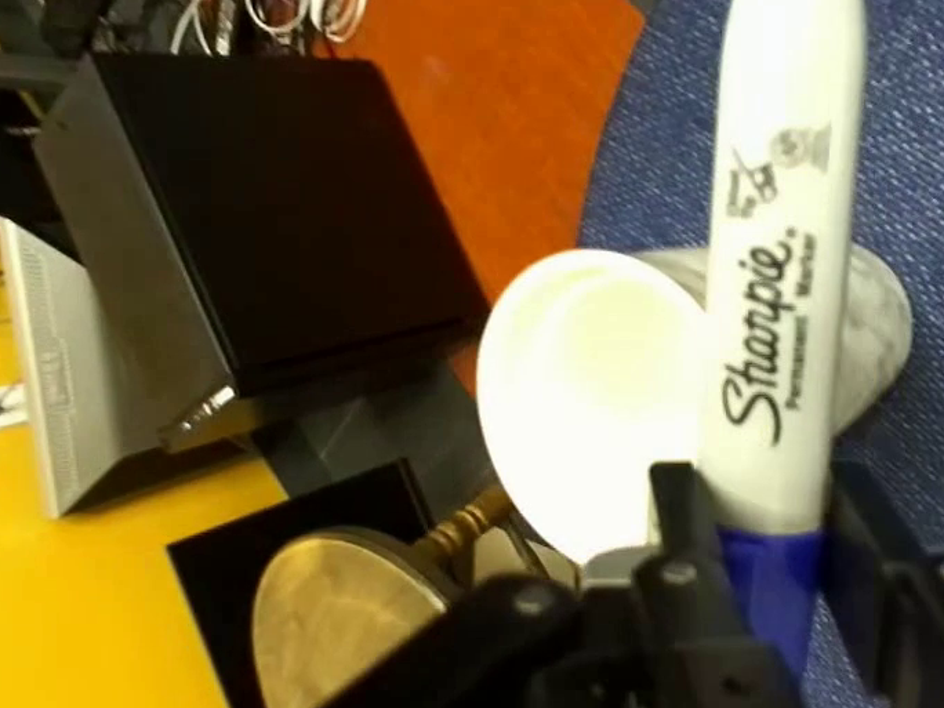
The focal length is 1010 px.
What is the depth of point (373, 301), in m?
1.262
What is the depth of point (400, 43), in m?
1.385
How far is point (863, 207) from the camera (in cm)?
36.2
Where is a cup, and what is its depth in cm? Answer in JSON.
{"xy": [879, 330], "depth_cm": 34.2}
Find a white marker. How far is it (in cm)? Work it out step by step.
Pixel: (783, 221)
Endpoints: (707, 293), (844, 304)
Apparent size = sqrt((844 - 707)^2 + (304 - 293)^2) = 137 px
Real size: about 2.0 cm
Distance from the camera = focal length * real size / apparent size = 1010 * 2.0 / 137 = 14.7 cm
